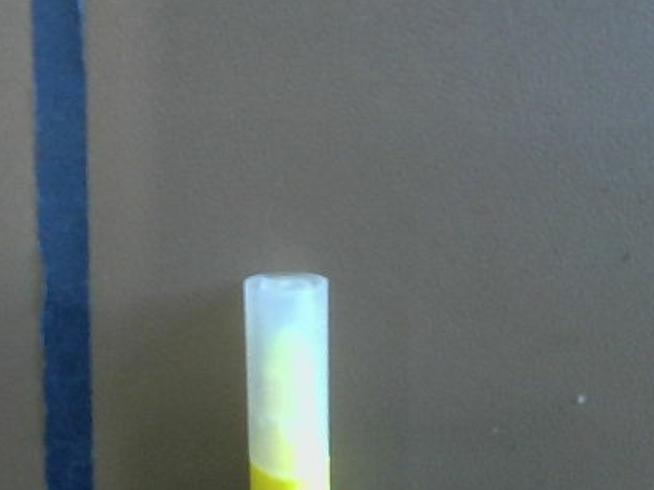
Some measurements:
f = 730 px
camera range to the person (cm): Not found.
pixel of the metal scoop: No metal scoop visible.
the spot at pixel (561,408) depth (cm): 15.5
the yellow pen camera range (cm): 13.8
range to the spot at pixel (342,471) (cm): 15.4
